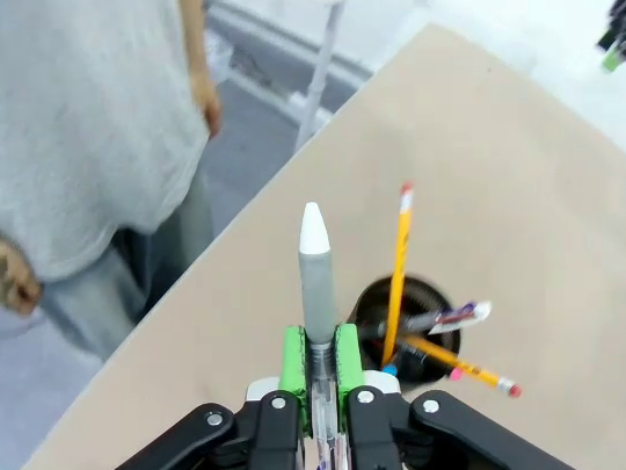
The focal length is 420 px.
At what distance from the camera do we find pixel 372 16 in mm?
1753

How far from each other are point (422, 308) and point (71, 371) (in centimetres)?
118.4

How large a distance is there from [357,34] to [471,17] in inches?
22.87

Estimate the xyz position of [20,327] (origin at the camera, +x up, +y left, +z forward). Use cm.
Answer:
(-29.9, 94.4, 110.3)

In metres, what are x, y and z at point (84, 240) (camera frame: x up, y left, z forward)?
(-0.006, 0.265, 0.438)

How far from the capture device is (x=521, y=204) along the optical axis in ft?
1.639

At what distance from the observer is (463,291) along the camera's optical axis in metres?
0.416

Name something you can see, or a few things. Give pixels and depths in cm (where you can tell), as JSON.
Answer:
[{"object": "yellow pencil", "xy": [398, 250]}, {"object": "pen holder", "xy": [371, 302], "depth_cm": 29.2}, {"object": "orange pencil", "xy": [456, 362]}]

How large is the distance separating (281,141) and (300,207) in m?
1.347

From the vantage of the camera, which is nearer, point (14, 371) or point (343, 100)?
point (14, 371)

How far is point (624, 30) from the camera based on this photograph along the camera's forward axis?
1.320ft

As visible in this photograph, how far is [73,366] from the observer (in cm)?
109.4

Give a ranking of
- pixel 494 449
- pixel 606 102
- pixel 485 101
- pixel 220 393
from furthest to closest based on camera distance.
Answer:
1. pixel 606 102
2. pixel 485 101
3. pixel 220 393
4. pixel 494 449

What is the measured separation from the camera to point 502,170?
1.724 feet

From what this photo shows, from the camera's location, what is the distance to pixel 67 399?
3.403 ft

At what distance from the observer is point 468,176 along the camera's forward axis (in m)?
0.504

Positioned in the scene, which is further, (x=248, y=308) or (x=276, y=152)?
(x=276, y=152)

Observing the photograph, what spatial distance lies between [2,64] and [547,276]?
59.5 centimetres
